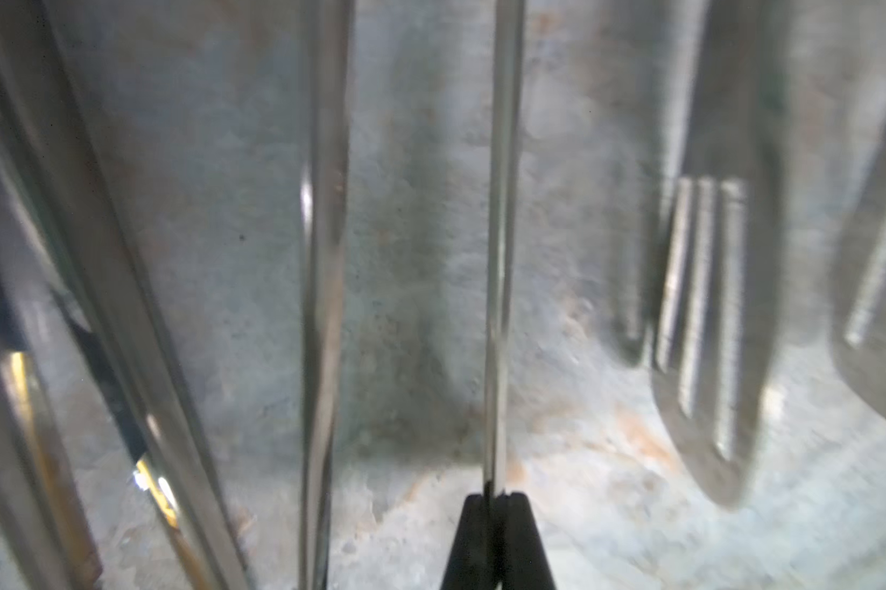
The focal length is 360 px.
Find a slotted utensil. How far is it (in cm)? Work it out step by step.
Position in the image: (732, 285)
Endpoints: (669, 231), (780, 242)
Apparent size = sqrt((780 - 669)**2 + (242 - 231)**2) = 112 px
True size ~ 2.9 cm
Distance from the camera = focal length * true size / apparent size = 360 * 2.9 / 112 = 9.3 cm
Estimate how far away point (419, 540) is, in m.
0.119
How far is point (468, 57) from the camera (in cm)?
7.4
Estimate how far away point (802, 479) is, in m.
0.118
